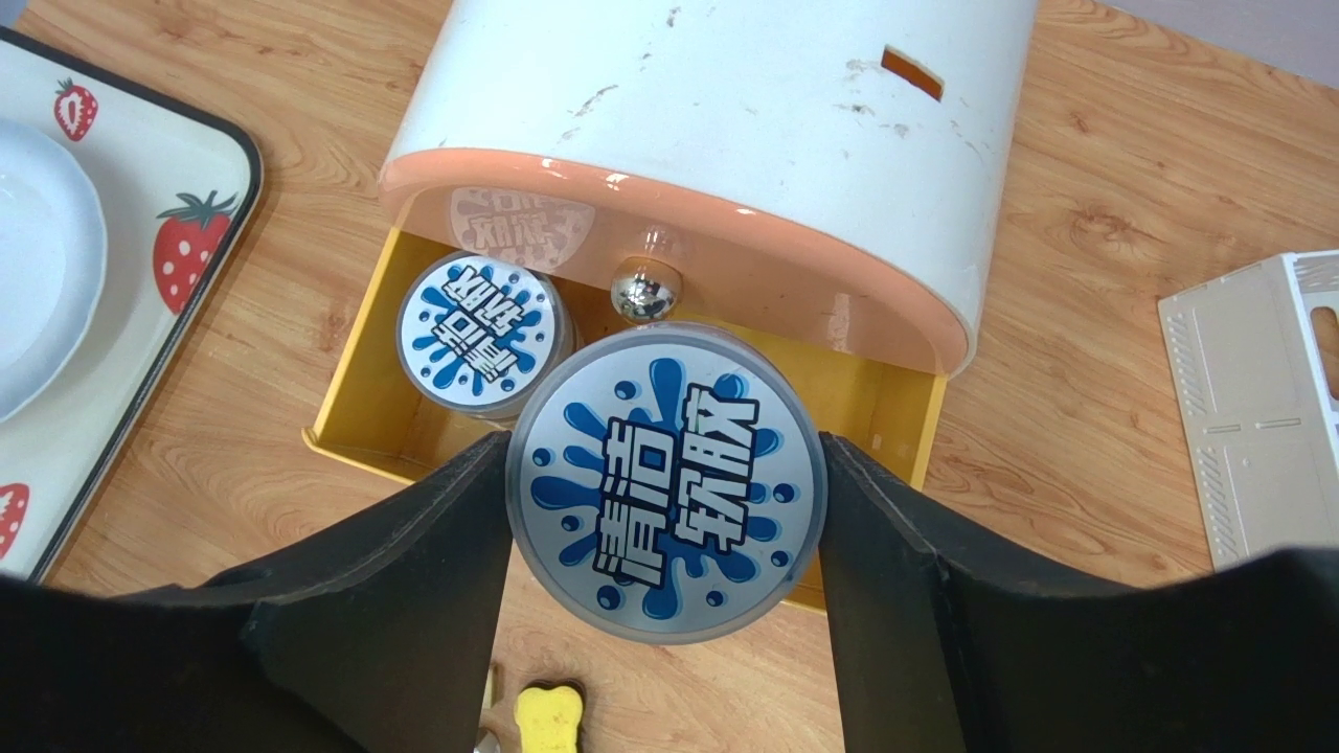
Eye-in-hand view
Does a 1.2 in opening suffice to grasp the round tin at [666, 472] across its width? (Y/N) N
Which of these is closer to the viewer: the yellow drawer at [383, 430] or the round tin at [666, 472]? the round tin
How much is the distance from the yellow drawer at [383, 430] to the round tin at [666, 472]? about 19.8 cm
